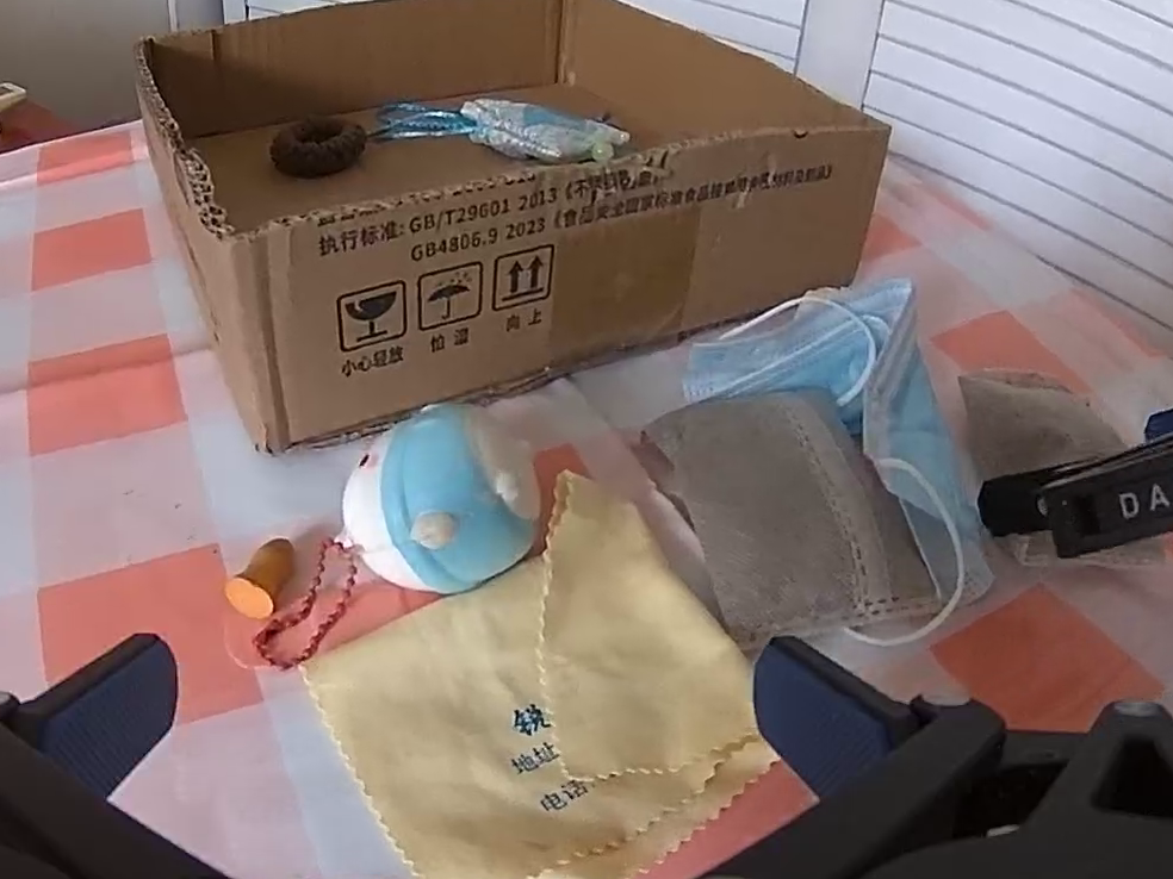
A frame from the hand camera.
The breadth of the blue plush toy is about 0.04 metres.
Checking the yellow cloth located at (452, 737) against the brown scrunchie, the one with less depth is the yellow cloth.
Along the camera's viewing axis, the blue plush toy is 0.20 metres out.
